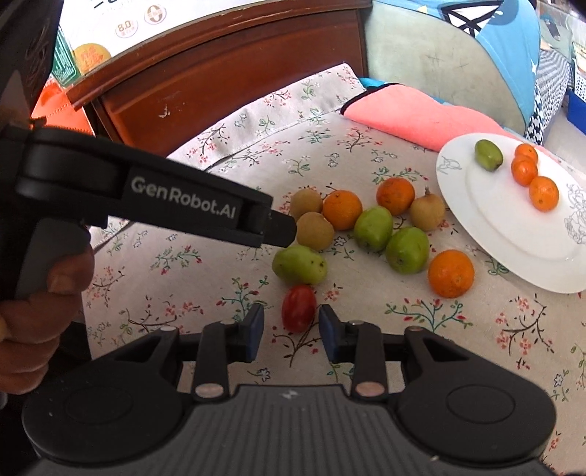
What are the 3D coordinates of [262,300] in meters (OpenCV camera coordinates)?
(-0.019, 0.038, 0.190)

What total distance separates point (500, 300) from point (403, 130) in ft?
0.70

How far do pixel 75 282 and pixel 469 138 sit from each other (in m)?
0.35

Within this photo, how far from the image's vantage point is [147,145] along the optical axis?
300 millimetres

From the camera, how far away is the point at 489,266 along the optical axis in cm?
16.1

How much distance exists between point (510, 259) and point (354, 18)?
1.507 ft

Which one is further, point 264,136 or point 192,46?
point 264,136

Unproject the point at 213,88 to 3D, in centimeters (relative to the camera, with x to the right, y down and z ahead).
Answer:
(-9.9, -20.7, 30.4)

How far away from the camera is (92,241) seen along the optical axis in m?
0.27

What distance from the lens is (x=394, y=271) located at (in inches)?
7.11

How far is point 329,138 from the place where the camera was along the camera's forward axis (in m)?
0.30

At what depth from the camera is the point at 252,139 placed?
33.6cm

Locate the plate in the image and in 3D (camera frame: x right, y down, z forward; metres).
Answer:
(476, 220), at (0.148, -0.021, 0.177)

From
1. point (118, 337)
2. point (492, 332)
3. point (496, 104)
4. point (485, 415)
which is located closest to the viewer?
point (485, 415)

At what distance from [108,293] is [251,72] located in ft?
1.07

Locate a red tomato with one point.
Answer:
[298, 308]

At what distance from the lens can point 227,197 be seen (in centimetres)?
8.5

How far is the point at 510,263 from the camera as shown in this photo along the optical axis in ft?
0.48

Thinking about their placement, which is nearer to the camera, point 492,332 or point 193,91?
point 492,332
